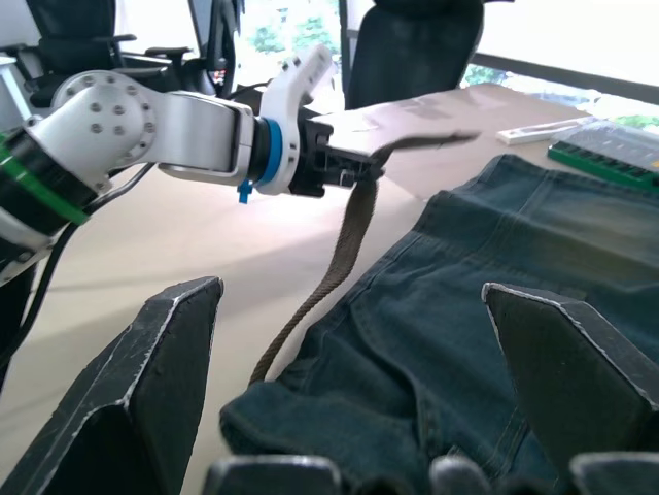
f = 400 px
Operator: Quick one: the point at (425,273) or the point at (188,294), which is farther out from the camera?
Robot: the point at (425,273)
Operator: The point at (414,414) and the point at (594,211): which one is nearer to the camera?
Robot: the point at (414,414)
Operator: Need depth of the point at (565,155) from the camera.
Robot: 52.1 cm
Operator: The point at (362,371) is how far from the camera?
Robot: 25.5 cm
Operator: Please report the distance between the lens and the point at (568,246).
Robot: 36.2 cm
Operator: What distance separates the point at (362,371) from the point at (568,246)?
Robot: 23.7 cm
